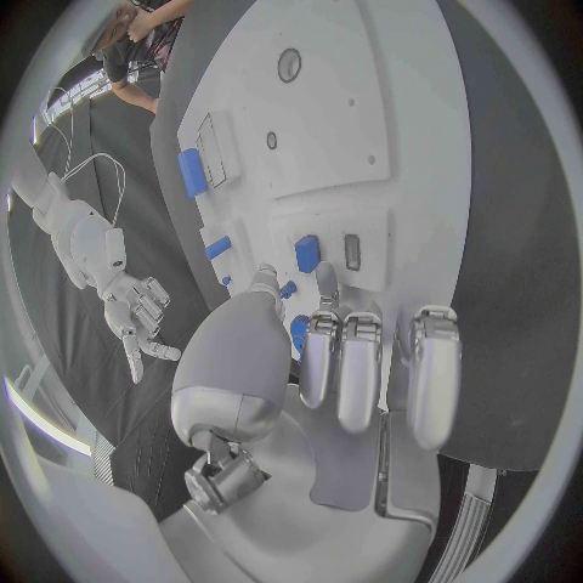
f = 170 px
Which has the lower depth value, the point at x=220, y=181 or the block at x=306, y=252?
the block at x=306, y=252
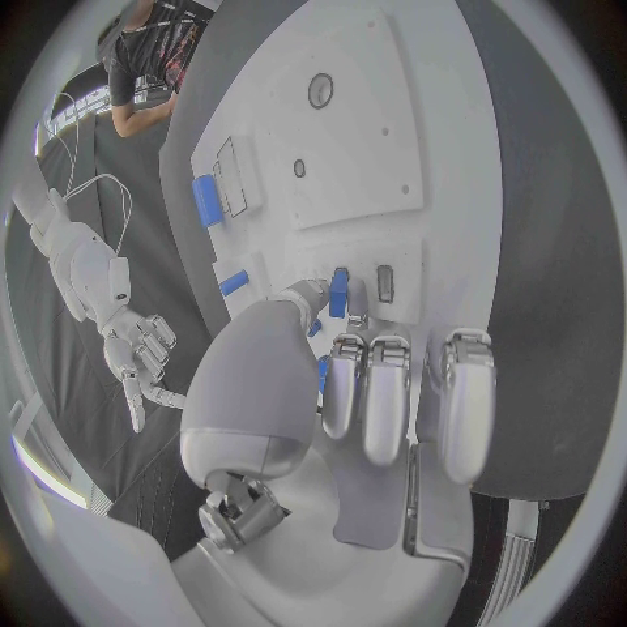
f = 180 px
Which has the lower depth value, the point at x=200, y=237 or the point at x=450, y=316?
the point at x=450, y=316
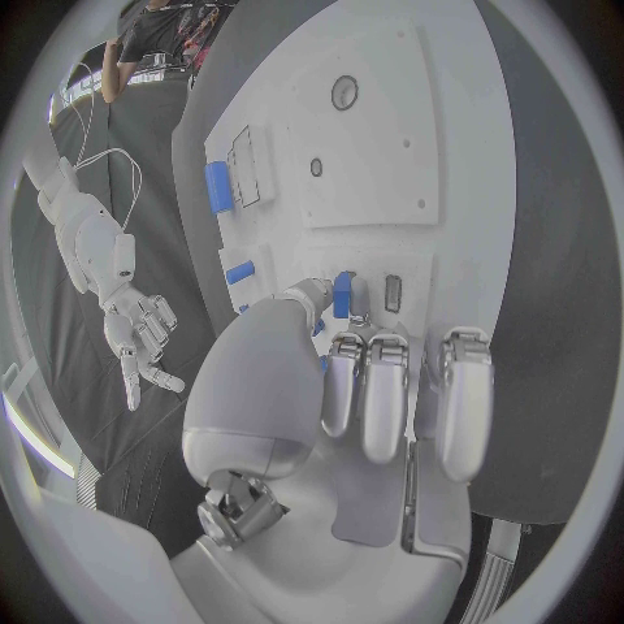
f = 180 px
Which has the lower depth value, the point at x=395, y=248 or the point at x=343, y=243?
the point at x=395, y=248
